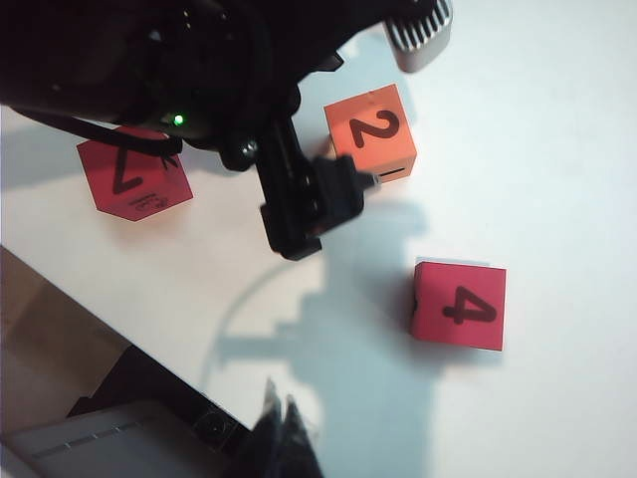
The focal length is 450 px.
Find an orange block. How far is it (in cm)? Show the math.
Pixel: (368, 124)
Edge pixels: (359, 95), (384, 181)
Size in pixels = sqrt((384 - 359)**2 + (181 - 95)**2) = 90 px
True size ~ 6.2 cm
Depth = focal length * true size / size in pixels = 450 * 6.2 / 90 = 31.0 cm
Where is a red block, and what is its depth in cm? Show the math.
Pixel: (133, 184)
Edge pixels: (90, 188), (179, 159)
Size in pixels = sqrt((179 - 90)**2 + (188 - 159)**2) = 94 px
True size ~ 6.7 cm
Depth = focal length * true size / size in pixels = 450 * 6.7 / 94 = 32.1 cm
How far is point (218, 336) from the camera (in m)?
0.340
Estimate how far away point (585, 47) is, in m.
0.343
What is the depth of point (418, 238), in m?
0.336
